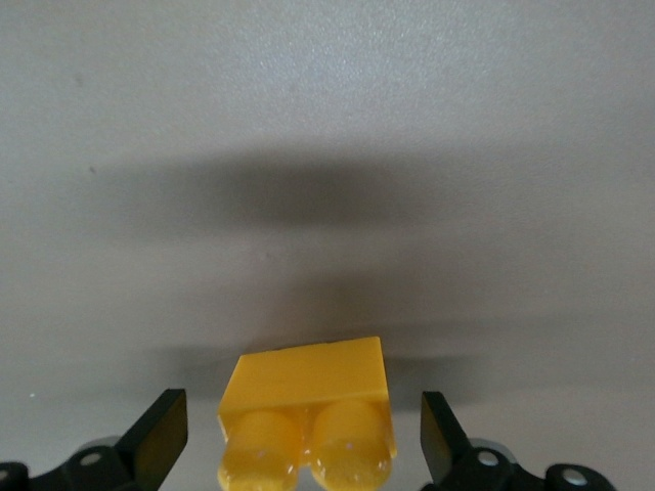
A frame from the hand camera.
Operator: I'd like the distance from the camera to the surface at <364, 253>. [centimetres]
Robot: Around 15.9 centimetres.
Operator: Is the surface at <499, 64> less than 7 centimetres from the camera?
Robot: no
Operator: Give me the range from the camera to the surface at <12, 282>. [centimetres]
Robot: I'd say 16.6 centimetres.
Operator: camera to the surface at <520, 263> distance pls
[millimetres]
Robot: The surface at <520, 263> sits about 159 millimetres away.
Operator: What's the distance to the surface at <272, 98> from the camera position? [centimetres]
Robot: That's 14.1 centimetres.
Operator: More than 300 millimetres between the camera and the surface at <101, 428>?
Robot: no
